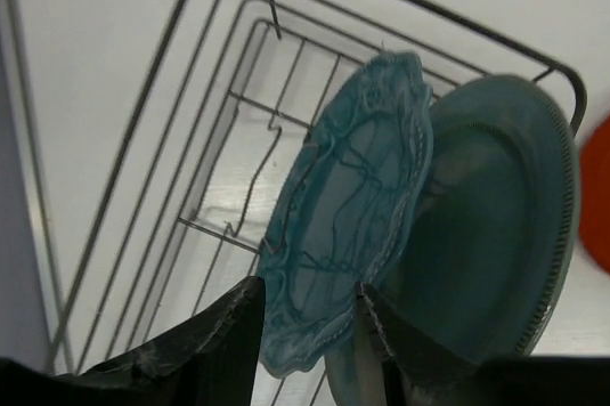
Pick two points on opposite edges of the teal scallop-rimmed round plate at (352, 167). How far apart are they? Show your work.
Physical size ≈ 18.9 cm
Edges: (281, 377), (407, 53)
Size in the image = √((407 - 281)² + (377 - 53)²) = 348 px
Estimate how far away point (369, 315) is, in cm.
10.9
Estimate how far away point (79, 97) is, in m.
0.371
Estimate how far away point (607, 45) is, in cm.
37.0
